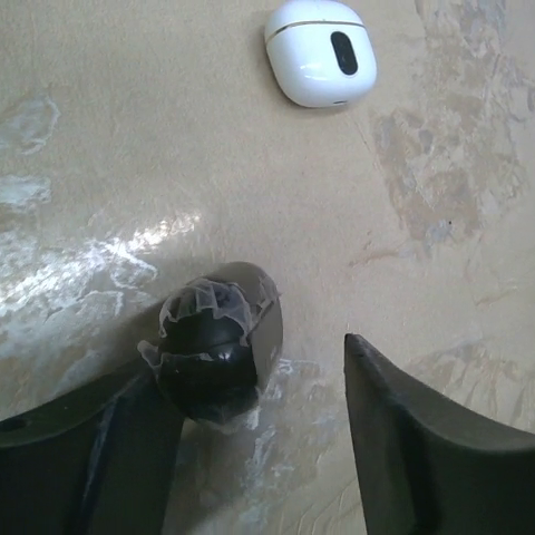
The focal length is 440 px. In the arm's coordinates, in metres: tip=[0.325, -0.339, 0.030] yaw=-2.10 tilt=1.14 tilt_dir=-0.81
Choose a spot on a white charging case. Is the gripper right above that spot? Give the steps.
White charging case: at (319, 47)
Where the gripper would land: (240, 345)
Offset right in the image ≈ 0.019 m
Offset up in the image ≈ 0.121 m
Image right, in the arm's axes = (cos(yaw), sin(yaw)) = (cos(-2.10), sin(-2.10)) = (-0.505, -0.863)
Image up, in the arm's axes = (-sin(yaw), cos(yaw)) = (0.863, -0.505)
Move = offset right × image right + offset up × image up = 0.019 × (-0.505, -0.863) + 0.121 × (0.863, -0.505) = (0.095, -0.078) m
New position = tip + move = (0.325, -0.339) + (0.095, -0.078) = (0.420, -0.417) m
Length of the move = √(0.095² + (-0.078)²) = 0.123 m
Lined up (within 0.02 m)? 0.123 ≥ 0.02, so no
